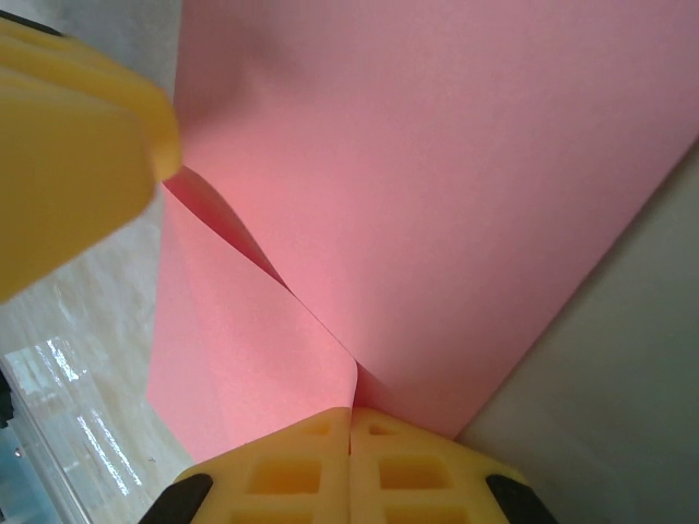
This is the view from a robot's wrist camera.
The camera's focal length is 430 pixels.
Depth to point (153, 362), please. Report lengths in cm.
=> about 15.1 cm
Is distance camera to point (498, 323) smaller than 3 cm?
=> no
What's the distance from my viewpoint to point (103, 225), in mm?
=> about 62 mm
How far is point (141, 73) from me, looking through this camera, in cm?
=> about 10.9 cm
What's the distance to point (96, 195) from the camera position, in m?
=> about 0.060 m
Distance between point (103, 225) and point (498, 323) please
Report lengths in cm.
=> about 6.1 cm
